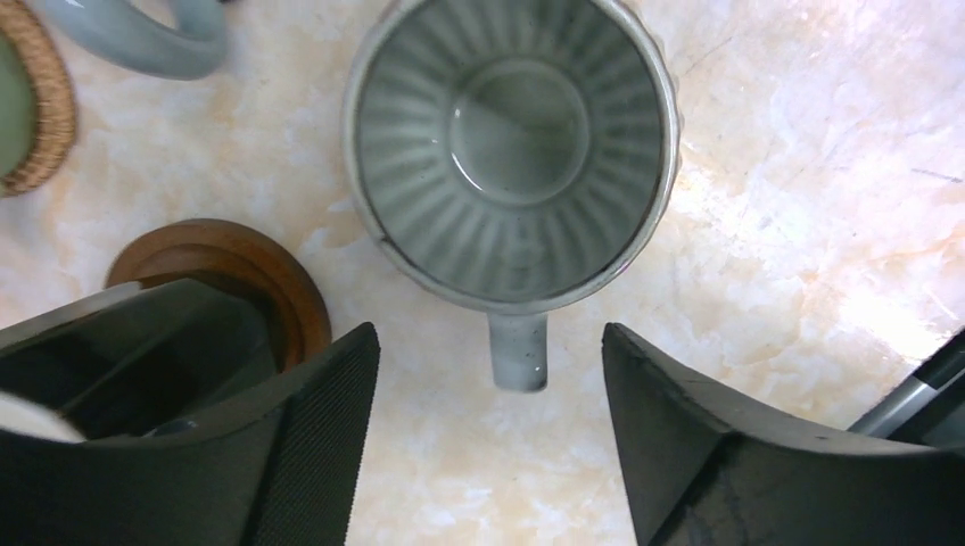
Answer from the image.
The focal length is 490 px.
(1) How much does the wrist need to advance for the fingertips to be even with the cup seen at (511, 130) (mm)?
Solution: 85 millimeters.
(2) teleop check: sideways distance from claw to the cup seen at (511, 130) (mm)?
Solution: Right by 8 millimeters.
